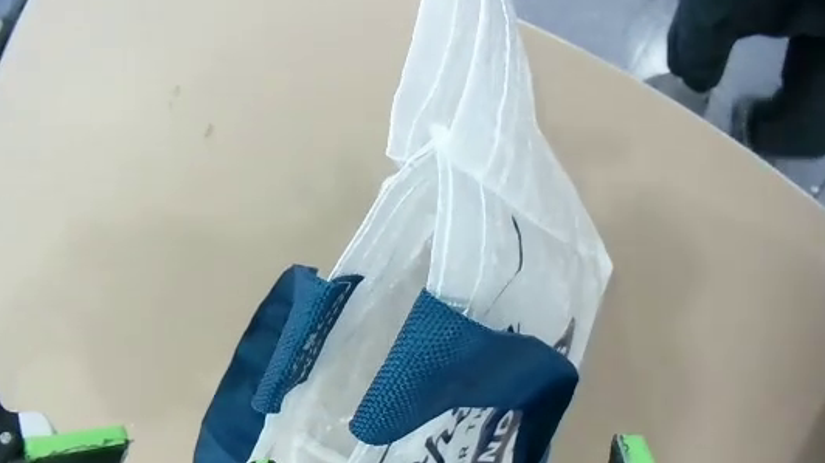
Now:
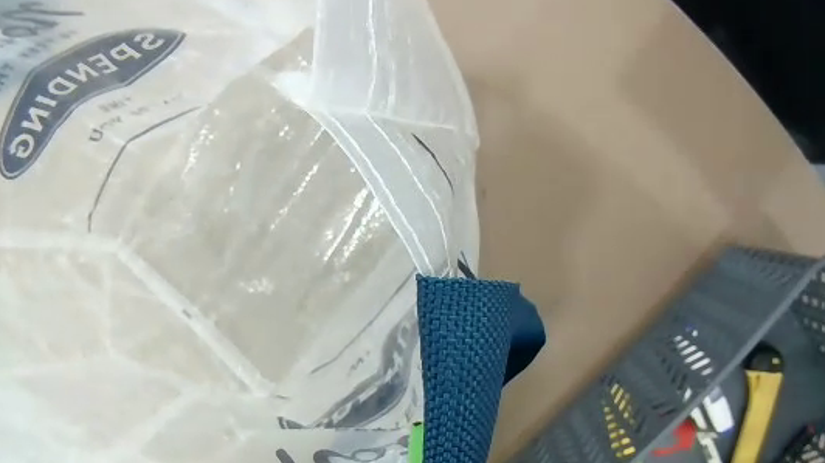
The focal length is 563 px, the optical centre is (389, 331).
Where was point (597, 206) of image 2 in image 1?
[676, 355]
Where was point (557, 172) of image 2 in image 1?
[633, 331]
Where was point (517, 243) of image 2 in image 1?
[605, 405]
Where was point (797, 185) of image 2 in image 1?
out of view
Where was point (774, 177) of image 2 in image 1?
out of view
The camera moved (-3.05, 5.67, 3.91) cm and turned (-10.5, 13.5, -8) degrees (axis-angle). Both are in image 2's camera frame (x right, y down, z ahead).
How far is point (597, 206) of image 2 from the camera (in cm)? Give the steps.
In image 1: (676, 355)
Lens distortion: too large to triangulate
Estimated depth ≈ 37.8 cm
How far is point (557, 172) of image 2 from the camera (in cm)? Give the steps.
In image 1: (633, 331)
Lens distortion: too large to triangulate
Estimated depth ≈ 37.3 cm
